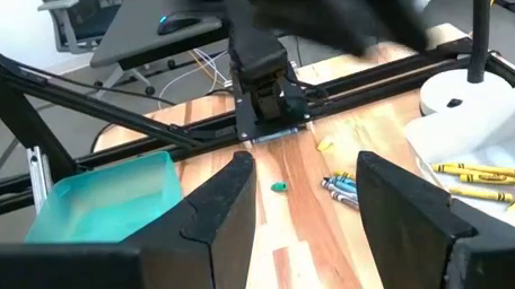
Aligning the claw with the slanted yellow crayon at x=509, y=172 in the gripper frame takes 26.4 cm to the right and 17.1 cm down.
The forward distance from the fingertips along the tool axis to the slanted yellow crayon at x=509, y=172 is 27.8 cm.
